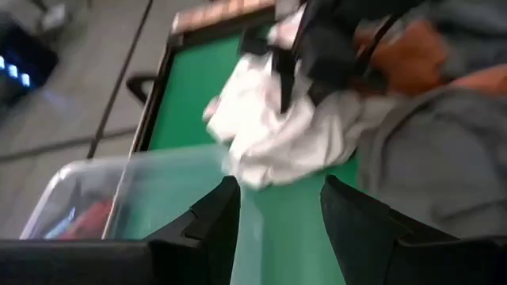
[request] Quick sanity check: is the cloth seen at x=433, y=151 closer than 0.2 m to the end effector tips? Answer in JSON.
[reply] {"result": false}
